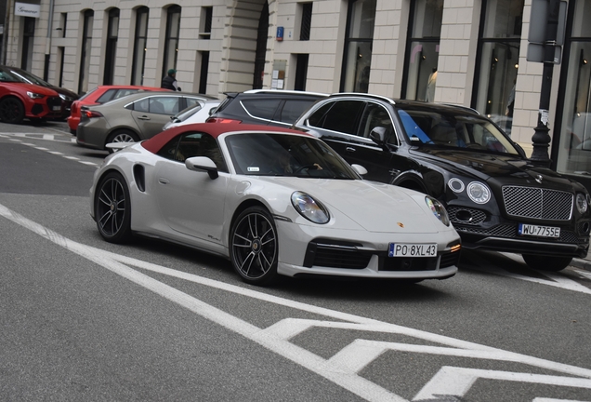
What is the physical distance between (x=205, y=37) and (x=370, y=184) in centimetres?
2535

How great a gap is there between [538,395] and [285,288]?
9.33 feet

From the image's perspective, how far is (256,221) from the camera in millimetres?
7492

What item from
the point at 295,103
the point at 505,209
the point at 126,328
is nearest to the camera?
the point at 126,328

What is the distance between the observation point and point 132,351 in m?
5.35

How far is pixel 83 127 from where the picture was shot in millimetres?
19547

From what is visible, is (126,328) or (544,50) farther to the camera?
(544,50)

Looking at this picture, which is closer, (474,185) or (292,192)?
(292,192)

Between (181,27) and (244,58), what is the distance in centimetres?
354

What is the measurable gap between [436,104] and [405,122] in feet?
3.54

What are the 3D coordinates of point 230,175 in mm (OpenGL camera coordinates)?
(-532, 211, -7930)

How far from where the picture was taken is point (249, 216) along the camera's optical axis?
24.8ft

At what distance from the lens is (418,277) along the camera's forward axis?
736 centimetres

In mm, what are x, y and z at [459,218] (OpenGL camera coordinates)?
(1588, -166, -9312)

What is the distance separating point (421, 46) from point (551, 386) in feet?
59.3

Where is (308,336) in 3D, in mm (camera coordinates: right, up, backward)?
(83, -837, -5953)

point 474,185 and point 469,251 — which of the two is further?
point 469,251

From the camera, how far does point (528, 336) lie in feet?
21.5

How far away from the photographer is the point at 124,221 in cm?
887

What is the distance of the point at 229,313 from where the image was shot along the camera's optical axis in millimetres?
6445

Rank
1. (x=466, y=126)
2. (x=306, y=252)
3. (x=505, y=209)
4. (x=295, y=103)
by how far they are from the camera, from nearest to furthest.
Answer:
(x=306, y=252) → (x=505, y=209) → (x=466, y=126) → (x=295, y=103)

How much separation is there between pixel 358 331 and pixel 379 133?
4450mm

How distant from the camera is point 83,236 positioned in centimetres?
930
